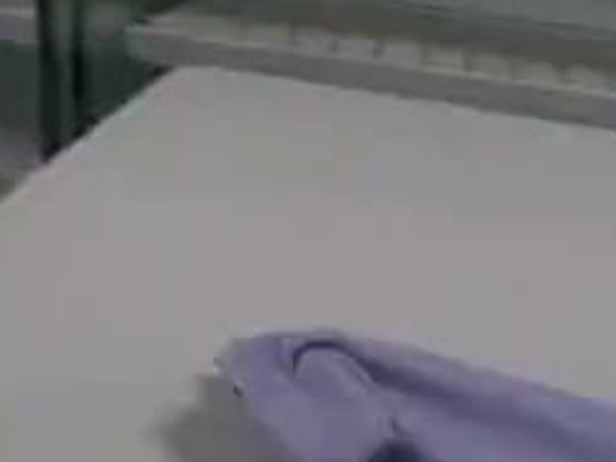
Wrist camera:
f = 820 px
the spot at pixel (309,135) or the spot at pixel (567,58) farther away:
The spot at pixel (567,58).
distance from camera to the spot at pixel (512,257):
16 inches.
depth reading for the spot at pixel (438,448):
9 inches.
the spot at pixel (329,152) distance from lens:
20 inches.
the spot at pixel (147,63) depth:
43 inches.
estimated depth of the spot at pixel (289,113):
23 inches.
true distance the spot at pixel (438,448) to the spot at pixel (512,257):
7 inches.
